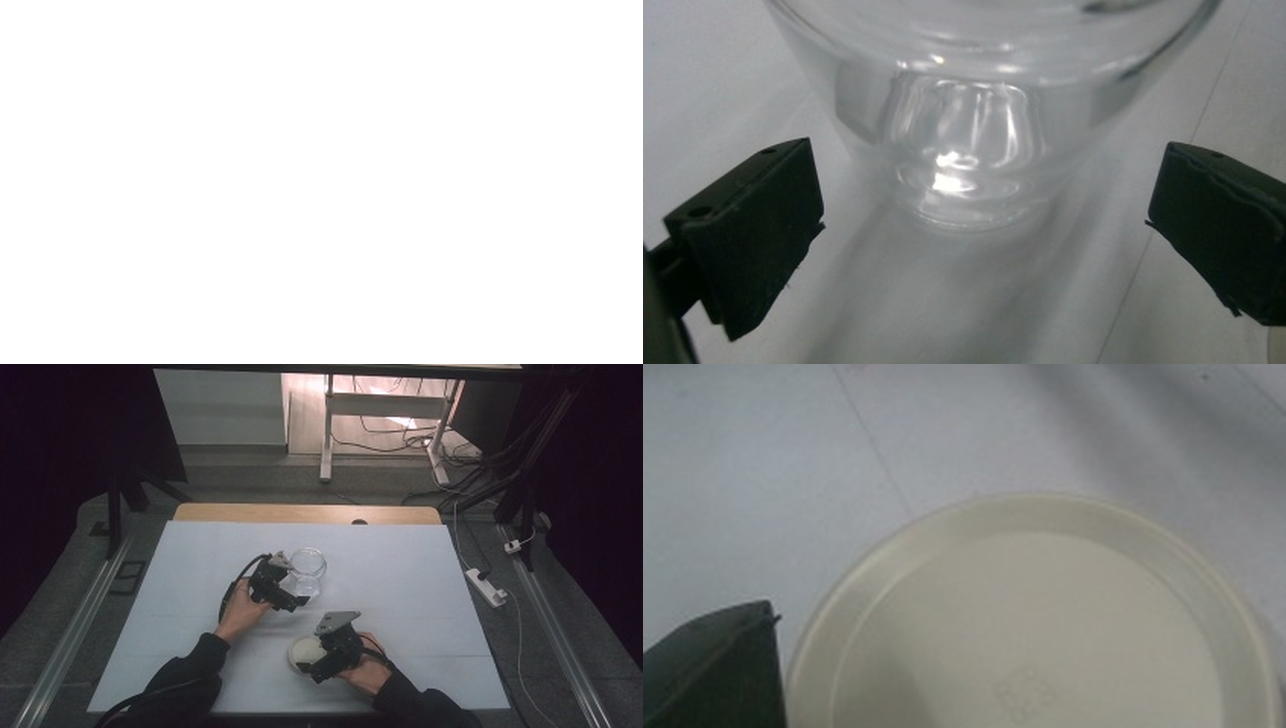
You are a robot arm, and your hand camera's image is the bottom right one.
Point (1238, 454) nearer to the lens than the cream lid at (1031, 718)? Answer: no
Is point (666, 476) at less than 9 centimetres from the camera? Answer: no
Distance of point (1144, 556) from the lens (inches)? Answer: It's about 5.0 inches away.
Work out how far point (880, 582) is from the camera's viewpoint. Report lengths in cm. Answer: Approximately 13.1 centimetres.
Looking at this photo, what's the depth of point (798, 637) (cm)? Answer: 12.5 centimetres, roughly.
